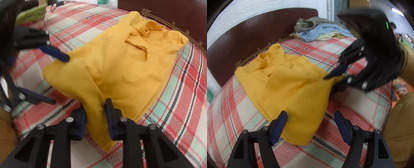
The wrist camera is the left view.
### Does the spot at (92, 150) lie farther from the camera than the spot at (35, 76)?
no

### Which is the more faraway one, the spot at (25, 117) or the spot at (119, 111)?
the spot at (25, 117)

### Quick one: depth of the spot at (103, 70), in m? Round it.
0.14 m

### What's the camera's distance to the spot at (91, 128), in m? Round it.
0.10 m

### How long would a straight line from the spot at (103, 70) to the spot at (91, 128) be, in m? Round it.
0.08 m

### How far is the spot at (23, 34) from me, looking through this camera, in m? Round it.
0.11 m

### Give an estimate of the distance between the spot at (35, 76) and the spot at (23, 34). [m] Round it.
0.10 m

